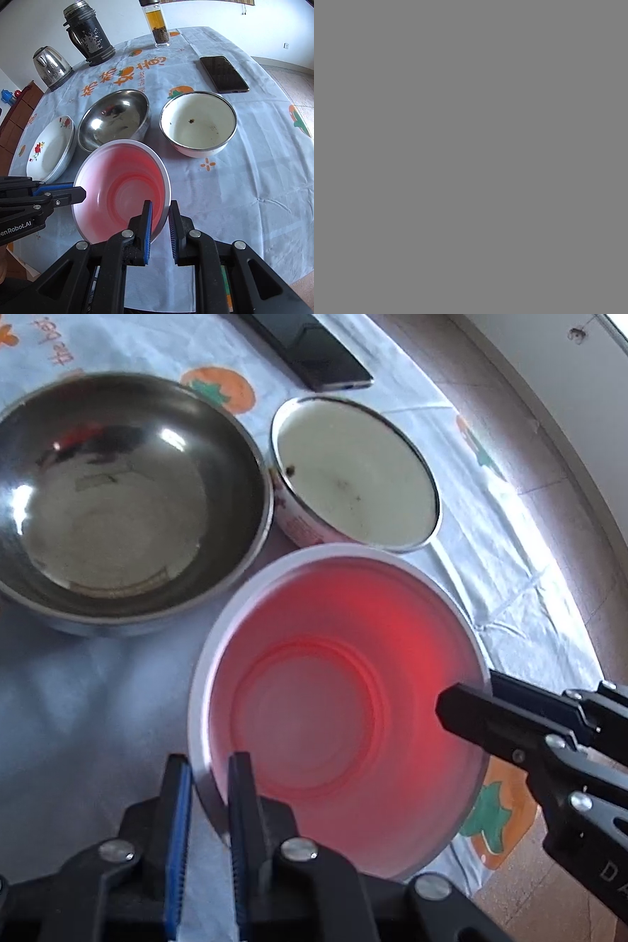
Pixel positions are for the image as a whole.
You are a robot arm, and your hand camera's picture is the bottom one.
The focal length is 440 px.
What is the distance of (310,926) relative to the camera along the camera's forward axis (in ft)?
0.21

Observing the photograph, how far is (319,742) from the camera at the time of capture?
178 mm

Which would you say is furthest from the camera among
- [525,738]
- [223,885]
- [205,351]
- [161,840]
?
[205,351]

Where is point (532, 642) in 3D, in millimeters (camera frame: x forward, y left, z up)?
(325, -183, -8)

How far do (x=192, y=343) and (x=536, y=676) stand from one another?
0.37 metres

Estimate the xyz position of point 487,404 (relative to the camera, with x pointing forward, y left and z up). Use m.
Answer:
(2.241, -1.128, 1.336)

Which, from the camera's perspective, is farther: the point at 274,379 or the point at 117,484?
the point at 274,379

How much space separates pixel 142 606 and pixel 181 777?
0.273ft

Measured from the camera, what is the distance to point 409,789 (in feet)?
0.54

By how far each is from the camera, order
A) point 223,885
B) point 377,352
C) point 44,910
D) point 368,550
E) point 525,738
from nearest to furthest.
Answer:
point 44,910, point 525,738, point 368,550, point 223,885, point 377,352

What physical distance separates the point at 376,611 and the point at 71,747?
0.465 feet

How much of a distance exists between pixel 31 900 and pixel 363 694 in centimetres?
15.1

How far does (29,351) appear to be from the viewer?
212 mm

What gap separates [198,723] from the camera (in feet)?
0.37

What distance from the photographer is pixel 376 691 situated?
0.18 m

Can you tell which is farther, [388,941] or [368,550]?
[368,550]

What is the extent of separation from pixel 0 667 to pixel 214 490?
5.04 inches

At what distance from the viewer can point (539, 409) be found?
253.5 cm

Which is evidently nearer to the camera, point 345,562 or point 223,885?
point 345,562

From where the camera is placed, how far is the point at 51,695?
16.4cm

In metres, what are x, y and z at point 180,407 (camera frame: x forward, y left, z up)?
(0.177, 0.057, 0.105)

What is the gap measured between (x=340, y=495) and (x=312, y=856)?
0.783 feet

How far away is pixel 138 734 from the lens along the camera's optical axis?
0.18m
